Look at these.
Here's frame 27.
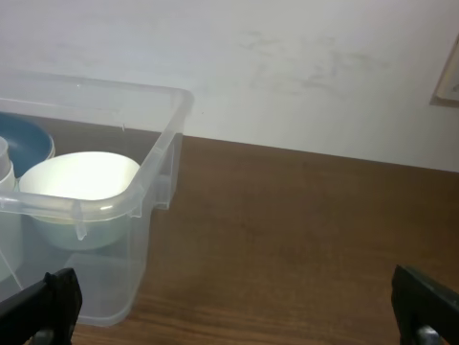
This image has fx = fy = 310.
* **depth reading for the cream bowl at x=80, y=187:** 34.5 cm
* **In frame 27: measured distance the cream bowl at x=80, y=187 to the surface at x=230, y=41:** 35.7 cm
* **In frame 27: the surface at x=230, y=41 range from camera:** 54.2 cm
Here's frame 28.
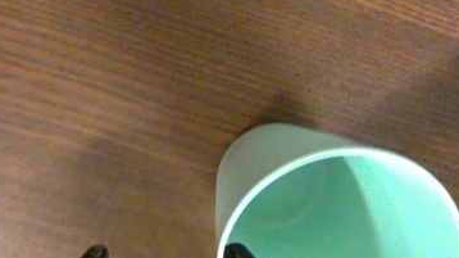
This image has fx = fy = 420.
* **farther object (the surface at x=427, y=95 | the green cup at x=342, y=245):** the surface at x=427, y=95
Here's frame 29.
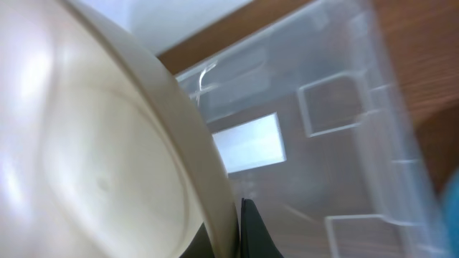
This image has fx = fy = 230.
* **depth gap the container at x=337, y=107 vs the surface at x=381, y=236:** 4.5 cm
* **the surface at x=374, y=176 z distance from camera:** 26.3 cm
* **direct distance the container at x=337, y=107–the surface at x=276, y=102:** 8.4 cm
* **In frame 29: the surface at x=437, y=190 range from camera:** 23.1 cm
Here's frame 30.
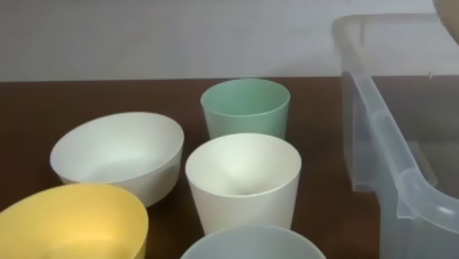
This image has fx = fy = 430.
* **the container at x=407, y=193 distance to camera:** 18.8 cm
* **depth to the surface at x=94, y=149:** 43.7 cm
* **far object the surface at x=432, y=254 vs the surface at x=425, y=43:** the surface at x=425, y=43
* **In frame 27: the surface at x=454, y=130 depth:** 58.1 cm
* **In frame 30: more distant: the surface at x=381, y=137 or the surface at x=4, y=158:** the surface at x=4, y=158
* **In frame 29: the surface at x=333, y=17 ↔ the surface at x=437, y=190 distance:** 23.9 cm
